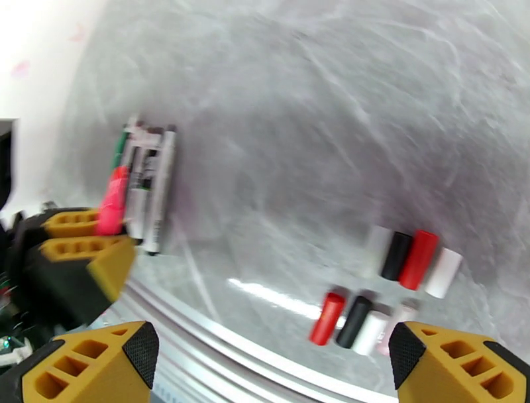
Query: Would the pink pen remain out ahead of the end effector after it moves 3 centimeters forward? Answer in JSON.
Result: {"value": true}
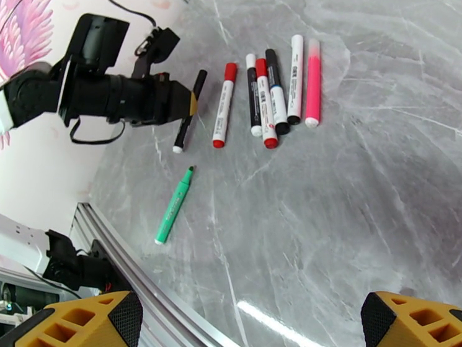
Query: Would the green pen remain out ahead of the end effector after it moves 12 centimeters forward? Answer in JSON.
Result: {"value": true}
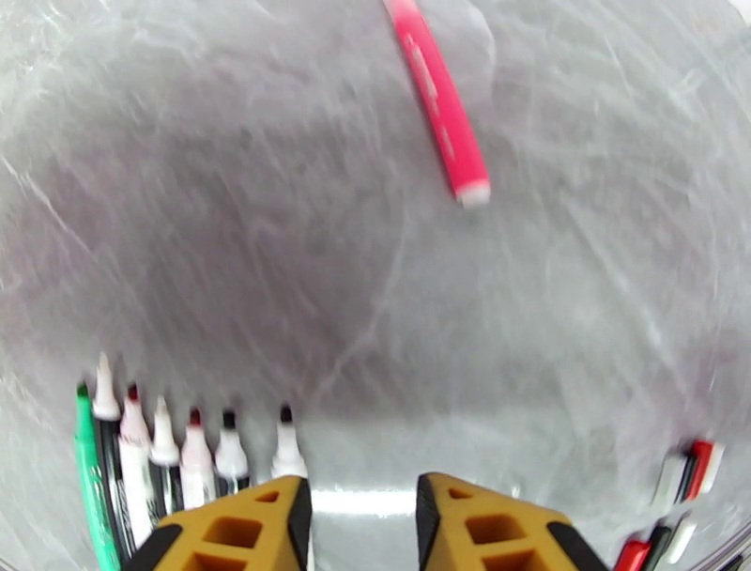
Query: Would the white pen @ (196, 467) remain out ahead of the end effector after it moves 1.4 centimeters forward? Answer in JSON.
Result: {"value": true}
